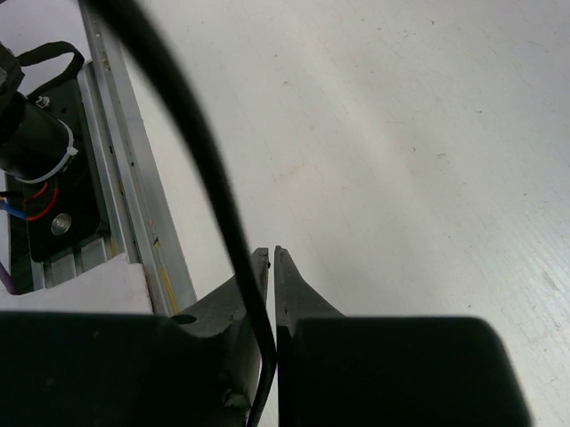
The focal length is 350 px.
(1) How far is it from pixel 489,103 over to pixel 438,296 (centimetres)? Just the number.
Solution: 14.8
(2) For this image, is the camera closer to pixel 38,369 or not, when compared with pixel 434,175?
Solution: Yep.
(3) Checking: how far is pixel 279,216 from my camera right now (centimetres)? Just the number.
Solution: 26.0
(4) How far off is pixel 8,140 from whoever took this picture (centimetres)? Just the number.
Solution: 26.6
